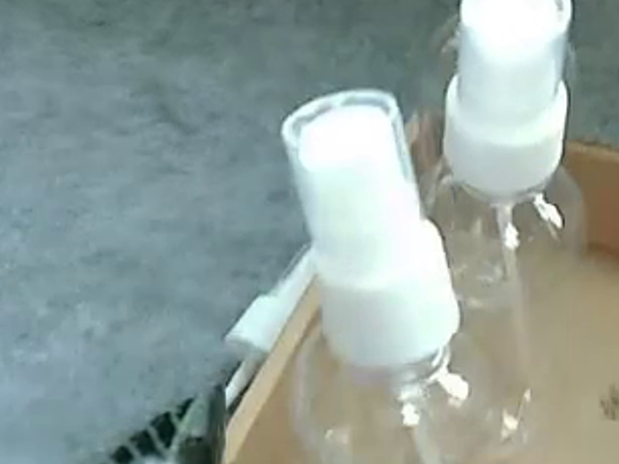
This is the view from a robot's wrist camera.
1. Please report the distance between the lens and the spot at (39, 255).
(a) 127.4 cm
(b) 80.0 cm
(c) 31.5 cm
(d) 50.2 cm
(c) 31.5 cm
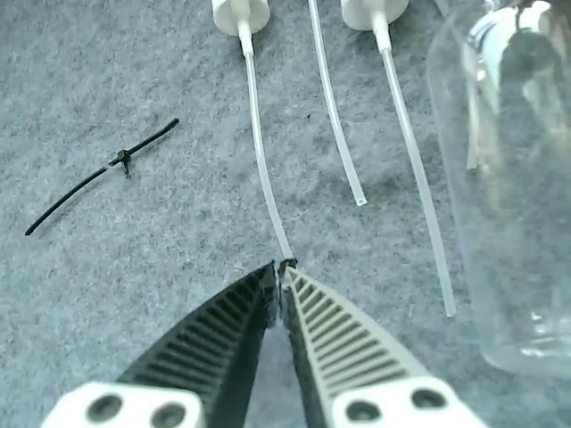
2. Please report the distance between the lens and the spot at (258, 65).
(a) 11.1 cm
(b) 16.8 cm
(b) 16.8 cm
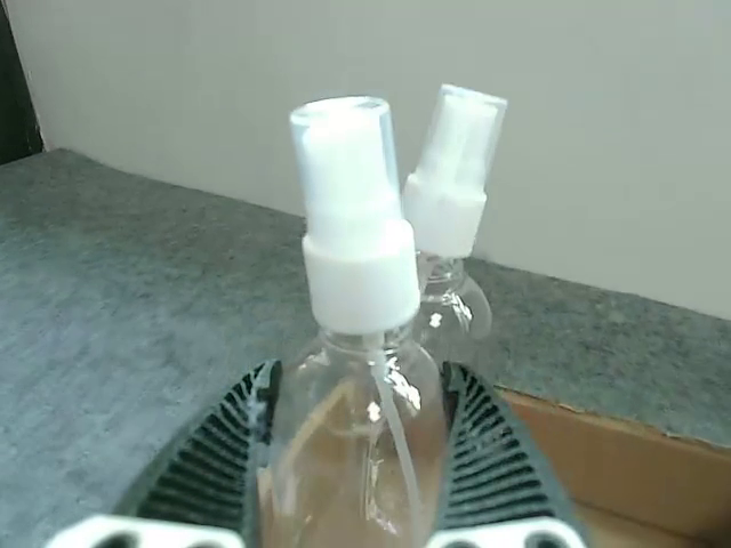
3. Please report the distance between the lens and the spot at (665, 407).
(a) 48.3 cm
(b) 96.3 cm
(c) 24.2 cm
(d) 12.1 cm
(c) 24.2 cm
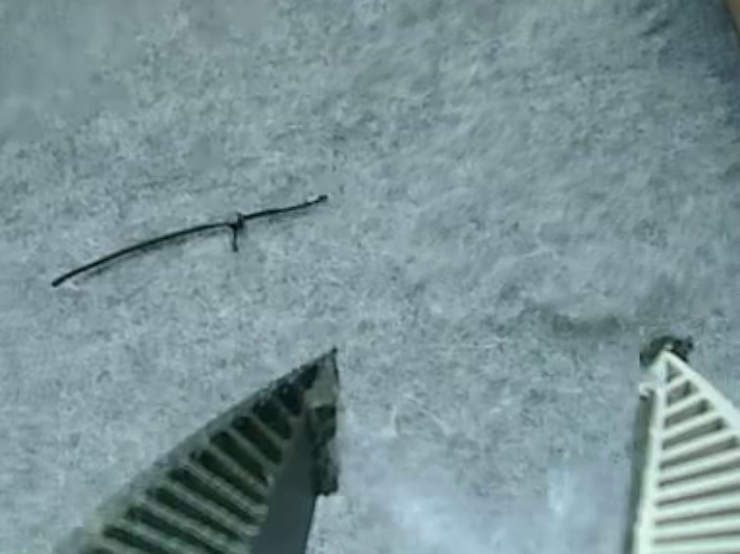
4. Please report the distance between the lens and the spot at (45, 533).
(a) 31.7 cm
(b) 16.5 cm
(a) 31.7 cm
